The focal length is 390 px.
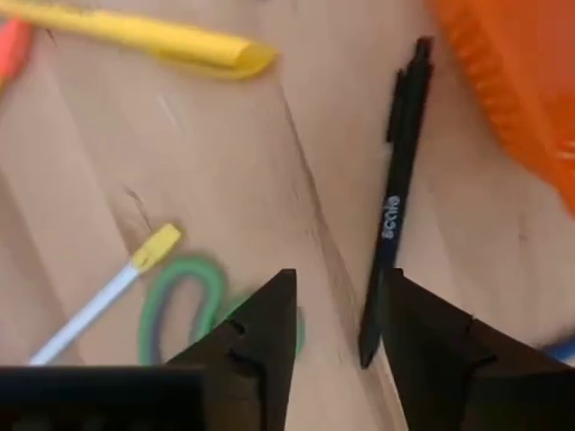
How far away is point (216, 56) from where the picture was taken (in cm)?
15.6

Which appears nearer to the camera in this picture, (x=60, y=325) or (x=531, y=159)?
(x=531, y=159)

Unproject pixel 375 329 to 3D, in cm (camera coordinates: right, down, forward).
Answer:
(4.1, 5.3, 17.6)

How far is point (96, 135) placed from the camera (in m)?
0.17

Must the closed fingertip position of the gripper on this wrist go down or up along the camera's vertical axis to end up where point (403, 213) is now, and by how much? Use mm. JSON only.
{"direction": "up", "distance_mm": 20}

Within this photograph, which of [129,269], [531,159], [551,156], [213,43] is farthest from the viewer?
[129,269]

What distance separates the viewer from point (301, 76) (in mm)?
163

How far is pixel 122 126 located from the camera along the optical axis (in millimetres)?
172

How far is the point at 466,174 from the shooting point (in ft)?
0.54

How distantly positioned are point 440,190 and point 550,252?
0.188 feet

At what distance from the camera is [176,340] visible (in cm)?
18.6

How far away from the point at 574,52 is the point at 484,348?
0.15m

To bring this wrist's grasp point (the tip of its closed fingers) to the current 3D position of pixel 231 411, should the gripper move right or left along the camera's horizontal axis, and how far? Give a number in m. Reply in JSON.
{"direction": "left", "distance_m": 0.022}

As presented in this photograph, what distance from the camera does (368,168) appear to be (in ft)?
0.55

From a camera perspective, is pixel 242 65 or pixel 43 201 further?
pixel 43 201

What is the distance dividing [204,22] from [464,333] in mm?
154

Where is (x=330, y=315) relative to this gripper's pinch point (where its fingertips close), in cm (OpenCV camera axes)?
(0.4, 2.7, 7.1)

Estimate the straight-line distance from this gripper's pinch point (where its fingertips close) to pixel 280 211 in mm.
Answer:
71

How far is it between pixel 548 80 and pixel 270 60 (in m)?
0.11

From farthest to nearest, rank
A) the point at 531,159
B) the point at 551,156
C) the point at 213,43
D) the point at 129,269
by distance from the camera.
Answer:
the point at 129,269, the point at 213,43, the point at 531,159, the point at 551,156

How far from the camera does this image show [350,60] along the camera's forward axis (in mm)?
160

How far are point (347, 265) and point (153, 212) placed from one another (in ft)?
0.30

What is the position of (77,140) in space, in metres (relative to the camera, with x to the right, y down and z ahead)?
(-0.092, -0.033, 0.175)

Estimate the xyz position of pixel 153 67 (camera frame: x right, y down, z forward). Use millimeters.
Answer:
(-56, -63, 167)

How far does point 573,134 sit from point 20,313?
0.26m

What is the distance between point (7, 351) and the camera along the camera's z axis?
196 millimetres

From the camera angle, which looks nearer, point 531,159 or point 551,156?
point 551,156
